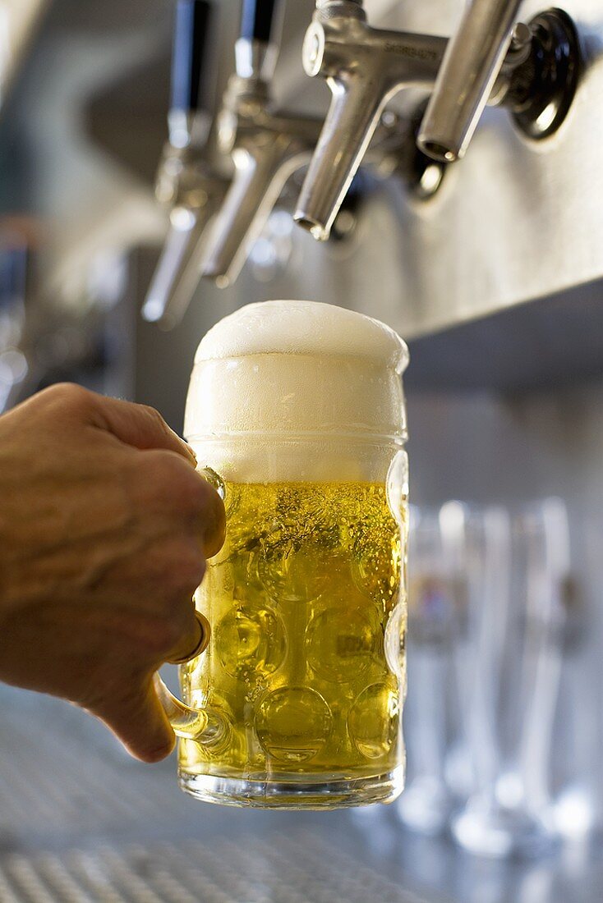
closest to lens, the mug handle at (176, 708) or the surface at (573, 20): the mug handle at (176, 708)
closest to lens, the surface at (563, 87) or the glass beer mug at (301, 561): the glass beer mug at (301, 561)
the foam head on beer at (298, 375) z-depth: 22.8 inches
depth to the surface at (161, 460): 20.8 inches
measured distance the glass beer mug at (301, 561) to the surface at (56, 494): 3.7 inches
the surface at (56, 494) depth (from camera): 20.5 inches
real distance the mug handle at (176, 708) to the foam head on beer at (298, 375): 4.7 inches
